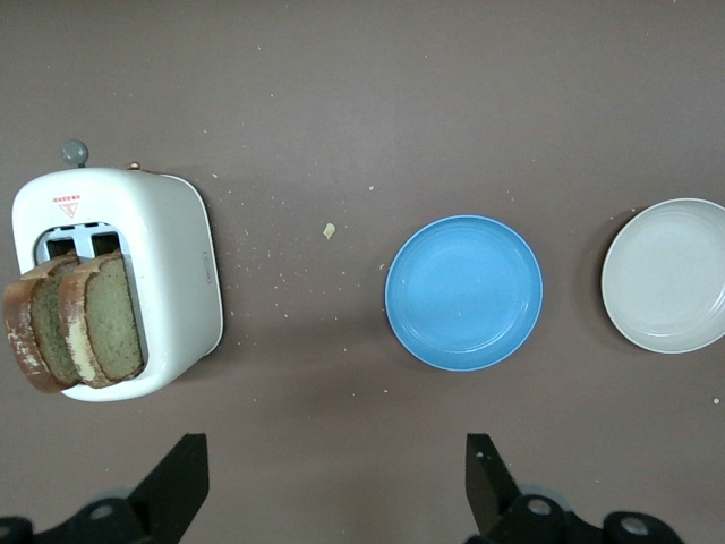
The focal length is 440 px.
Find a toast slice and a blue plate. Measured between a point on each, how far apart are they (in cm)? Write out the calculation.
Toast slice: pixel (36, 339), depth ≈ 33.9 cm
Blue plate: pixel (465, 288), depth ≈ 56.8 cm
Gap in the image plane ≈ 38.6 cm
Depth gap = 56.8 − 33.9 = 22.9 cm
Distance = √(gap in the image plane² + depth gap²) = √(38.6² + 22.9²) = 44.9 cm
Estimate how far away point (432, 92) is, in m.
0.538
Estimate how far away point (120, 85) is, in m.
0.532
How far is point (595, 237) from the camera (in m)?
0.565
